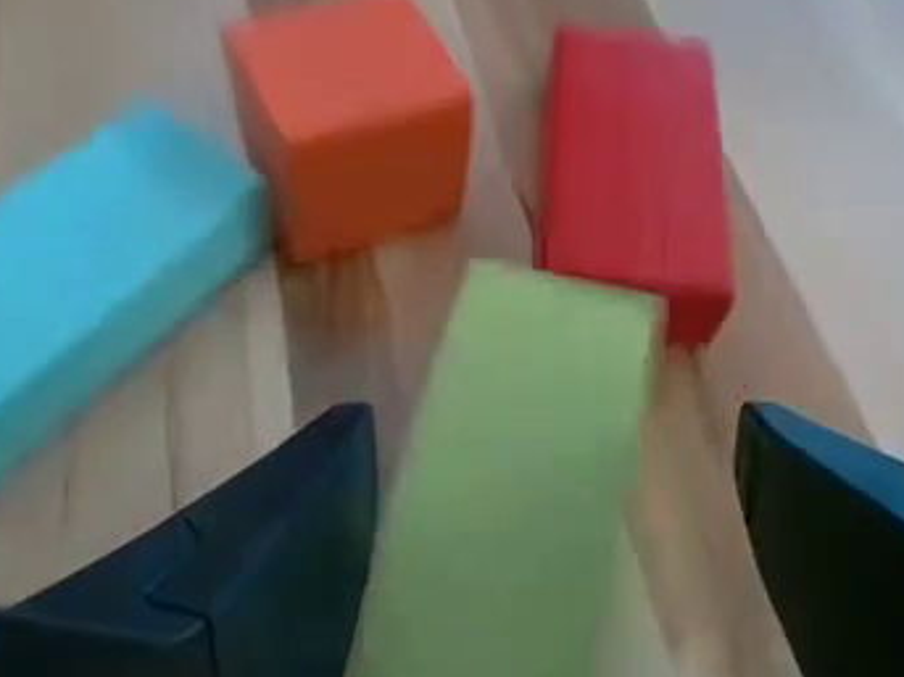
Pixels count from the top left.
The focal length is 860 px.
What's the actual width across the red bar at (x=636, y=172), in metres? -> 0.031 metres
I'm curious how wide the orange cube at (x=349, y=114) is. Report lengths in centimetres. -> 3.6 centimetres
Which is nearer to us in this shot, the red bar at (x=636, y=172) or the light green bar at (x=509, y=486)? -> the light green bar
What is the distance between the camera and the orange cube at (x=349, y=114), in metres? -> 0.124 metres
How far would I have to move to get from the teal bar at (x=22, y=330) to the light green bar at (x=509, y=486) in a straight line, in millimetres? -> 69 millimetres
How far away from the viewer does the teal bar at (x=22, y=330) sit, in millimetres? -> 115 millimetres
